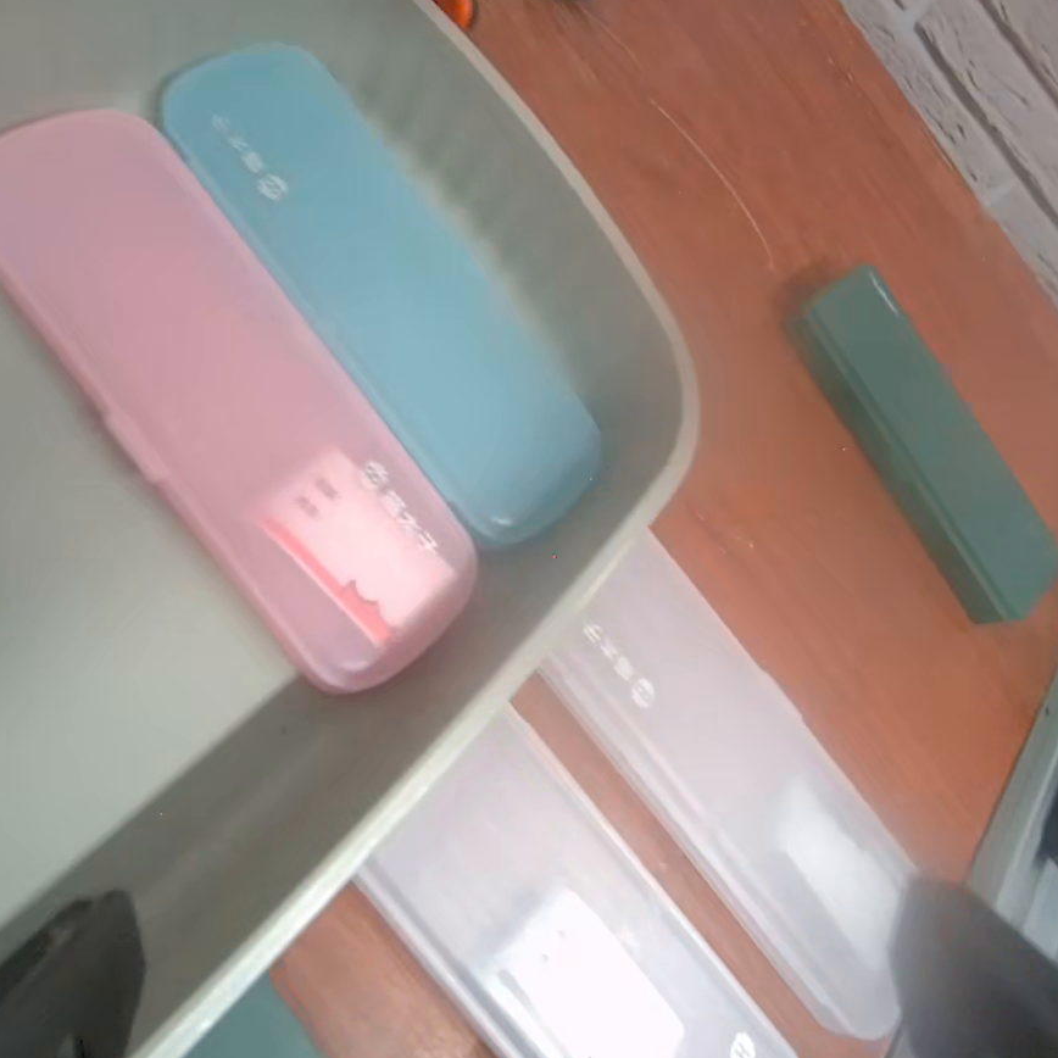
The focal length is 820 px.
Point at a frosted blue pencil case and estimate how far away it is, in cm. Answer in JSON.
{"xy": [384, 276], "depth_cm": 33.0}
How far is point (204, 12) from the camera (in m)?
0.306
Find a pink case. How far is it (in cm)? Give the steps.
Position in the image: (99, 230)
Opposite edges: (19, 127), (418, 652)
Apparent span = √((418 - 19)² + (652 - 127)²) = 659 px
Physical span ≈ 21.8 cm
Distance = focal length × physical span / apparent span = 820 × 21.8 / 659 = 27.1 cm
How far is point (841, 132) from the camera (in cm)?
56.2
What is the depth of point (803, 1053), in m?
0.314
